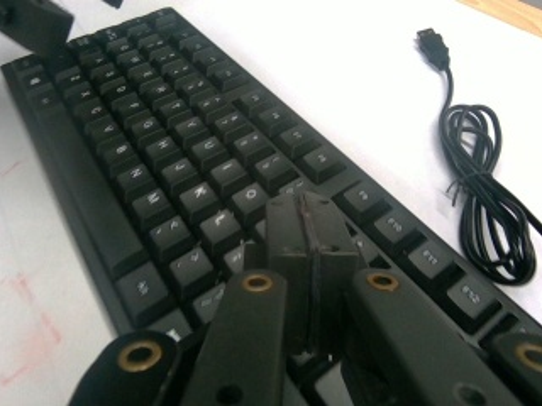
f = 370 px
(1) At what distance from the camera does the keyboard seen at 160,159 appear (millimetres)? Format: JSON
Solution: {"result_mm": 179}
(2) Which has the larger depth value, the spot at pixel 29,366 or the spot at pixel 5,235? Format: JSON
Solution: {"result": "spot at pixel 5,235"}
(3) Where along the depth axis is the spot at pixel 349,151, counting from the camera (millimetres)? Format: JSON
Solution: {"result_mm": 213}
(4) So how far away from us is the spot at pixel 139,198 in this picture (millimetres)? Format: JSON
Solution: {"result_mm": 164}
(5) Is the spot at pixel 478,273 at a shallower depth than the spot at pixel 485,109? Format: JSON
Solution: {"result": true}
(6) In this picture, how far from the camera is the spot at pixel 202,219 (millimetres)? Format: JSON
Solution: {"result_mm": 161}
